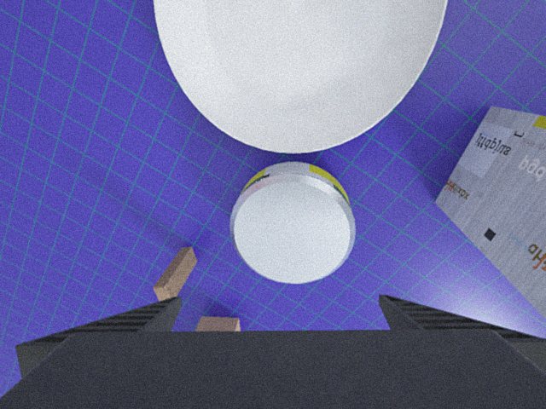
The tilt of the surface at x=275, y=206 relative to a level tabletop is 0°.
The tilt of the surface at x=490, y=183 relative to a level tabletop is 90°.
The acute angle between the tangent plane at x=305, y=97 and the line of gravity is 90°.
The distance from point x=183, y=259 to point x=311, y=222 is 111 mm.
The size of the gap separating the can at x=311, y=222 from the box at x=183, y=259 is 50 mm.
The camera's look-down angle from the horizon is 65°.
